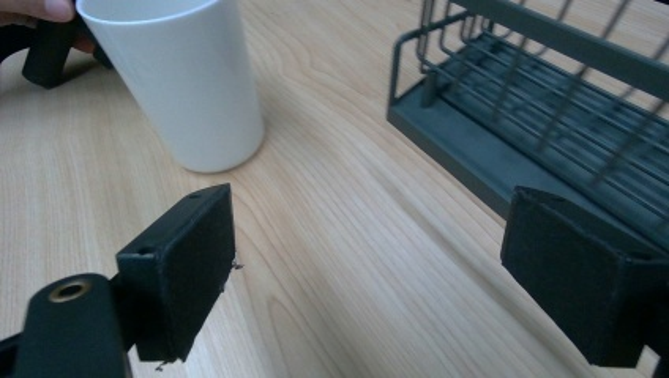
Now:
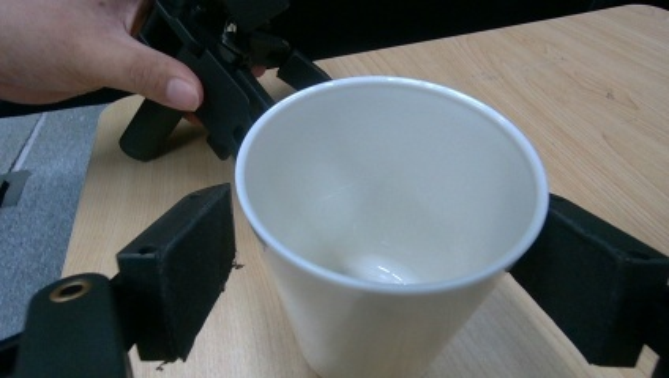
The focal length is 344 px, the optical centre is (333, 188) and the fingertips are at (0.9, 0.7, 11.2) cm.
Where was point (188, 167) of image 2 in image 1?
[87, 87]
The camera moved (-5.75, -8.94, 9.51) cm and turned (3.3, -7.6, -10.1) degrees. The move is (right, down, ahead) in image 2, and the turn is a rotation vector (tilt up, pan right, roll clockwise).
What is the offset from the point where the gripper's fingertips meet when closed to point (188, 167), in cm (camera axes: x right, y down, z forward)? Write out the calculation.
Same point in image 1: (87, 87)
Lens distortion: small
Without the rotation = (87, 87) rotated by (-3.3, 7.6, 10.1) degrees = (171, 81)
Disparity in y = 81 - 167 = -86 px
Pixels from centre = 81 - 188 = -107 px
Depth = (focal length · move down - pixels from centre · move ahead) / disparity = (344 · (-8.94) - (-107) · 9.51) / (-86) = (-3075.36 - (-1017.57)) / (-86) = -2057.79 / (-86) = 23.9 cm
Right of the camera = (x - centre x) · depth / focal length = (188 - 333) · 23.9 / 344 = -10.1 cm
Down from the camera = (y - centre y) · depth / focal length = (167 - 188) · 23.9 / 344 = -1.5 cm
Offset = (right, down, depth) - fingertips = (-10.1, -1.5, 23.9) - (0.9, 0.7, 11.2) = (-11.0, -2.2, 12.7) cm
Between the fingers? no
